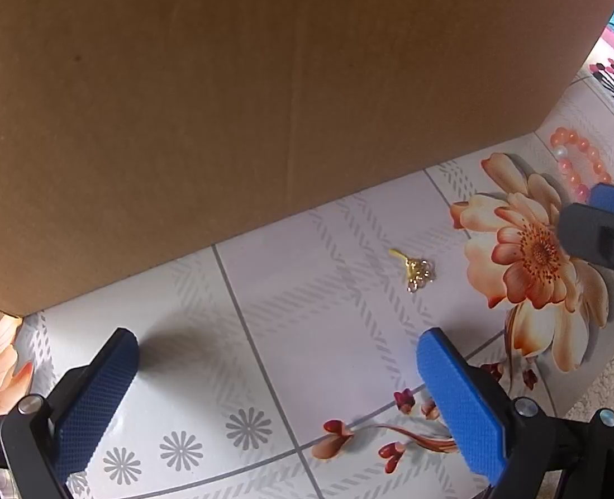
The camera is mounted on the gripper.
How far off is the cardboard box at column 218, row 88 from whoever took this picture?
0.061 m.

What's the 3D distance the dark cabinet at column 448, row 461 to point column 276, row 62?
I can't answer that: there isn't a dark cabinet in the photo.

